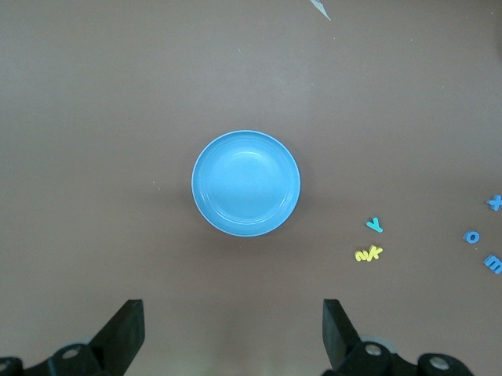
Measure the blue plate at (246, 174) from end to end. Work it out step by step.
True span ~ 19.7 cm
Opposite edges: (207, 145), (283, 221)
Span in pixels = sqrt((283 - 207)**2 + (221 - 145)**2) = 107 px
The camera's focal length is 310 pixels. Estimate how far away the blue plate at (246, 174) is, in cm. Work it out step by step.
Depth = focal length * true span / span in pixels = 310 * 19.7 / 107 = 57.1 cm
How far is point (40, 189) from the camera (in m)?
0.589
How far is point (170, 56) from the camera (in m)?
0.538
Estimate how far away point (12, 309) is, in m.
0.641
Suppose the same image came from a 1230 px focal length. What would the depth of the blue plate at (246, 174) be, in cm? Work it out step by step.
Depth = focal length * true span / span in pixels = 1230 * 19.7 / 107 = 226.5 cm
